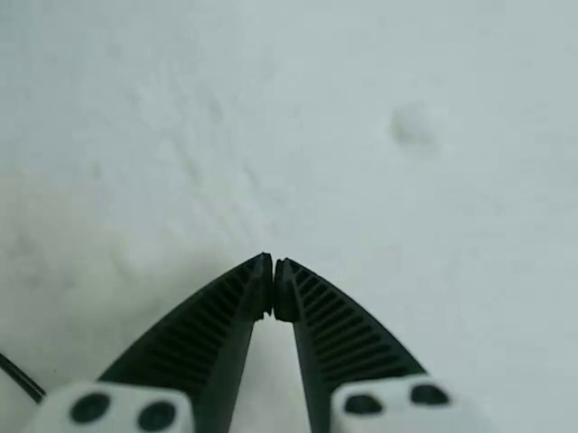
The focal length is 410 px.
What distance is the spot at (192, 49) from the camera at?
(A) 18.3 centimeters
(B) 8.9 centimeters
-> A
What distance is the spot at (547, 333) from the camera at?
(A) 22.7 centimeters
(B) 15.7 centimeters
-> B
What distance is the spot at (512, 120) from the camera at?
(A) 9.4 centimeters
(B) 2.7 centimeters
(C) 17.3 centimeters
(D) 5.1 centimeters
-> C
